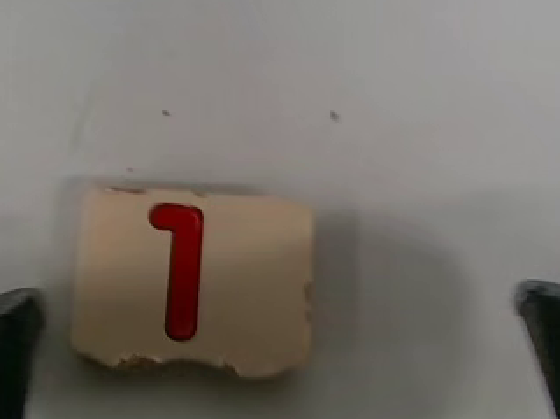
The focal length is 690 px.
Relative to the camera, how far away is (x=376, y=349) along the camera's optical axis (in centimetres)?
11.1

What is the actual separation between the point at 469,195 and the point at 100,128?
63mm

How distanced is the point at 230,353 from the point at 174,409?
12 millimetres

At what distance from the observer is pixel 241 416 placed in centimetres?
10.5

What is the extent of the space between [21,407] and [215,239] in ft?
0.125

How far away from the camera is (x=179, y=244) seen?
108 mm

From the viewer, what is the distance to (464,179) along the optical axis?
0.400 ft

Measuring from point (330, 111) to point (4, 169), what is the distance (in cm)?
5.6

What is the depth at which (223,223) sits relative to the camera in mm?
110

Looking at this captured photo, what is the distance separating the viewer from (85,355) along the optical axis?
0.332 ft

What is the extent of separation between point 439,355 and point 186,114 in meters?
0.057

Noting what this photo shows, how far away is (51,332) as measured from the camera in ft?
0.341

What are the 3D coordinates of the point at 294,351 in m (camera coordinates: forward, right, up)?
(0.106, 0.002, -0.022)

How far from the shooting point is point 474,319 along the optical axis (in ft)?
0.376

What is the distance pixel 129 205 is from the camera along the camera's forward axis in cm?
11.0

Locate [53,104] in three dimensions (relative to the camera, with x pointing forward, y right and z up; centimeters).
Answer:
(11.5, -3.8, 1.8)

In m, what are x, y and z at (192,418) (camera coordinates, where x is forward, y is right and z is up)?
(0.104, -0.013, -0.032)

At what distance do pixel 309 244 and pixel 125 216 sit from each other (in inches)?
1.17
